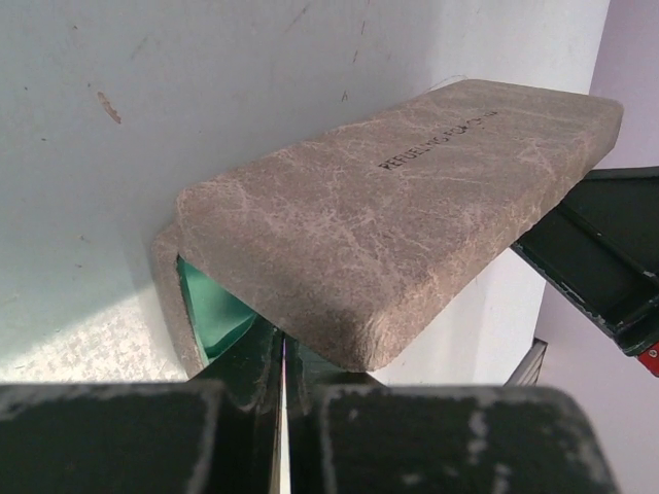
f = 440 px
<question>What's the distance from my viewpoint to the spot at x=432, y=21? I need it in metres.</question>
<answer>0.206 metres.</answer>
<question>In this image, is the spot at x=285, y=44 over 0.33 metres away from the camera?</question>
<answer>No.</answer>
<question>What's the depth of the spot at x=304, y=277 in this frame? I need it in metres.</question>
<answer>0.089 metres.</answer>
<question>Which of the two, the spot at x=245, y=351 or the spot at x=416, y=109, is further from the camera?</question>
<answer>The spot at x=416, y=109.</answer>
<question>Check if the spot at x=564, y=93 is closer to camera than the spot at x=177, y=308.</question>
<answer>No.</answer>
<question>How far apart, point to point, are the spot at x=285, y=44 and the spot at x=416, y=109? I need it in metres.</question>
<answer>0.058 metres.</answer>
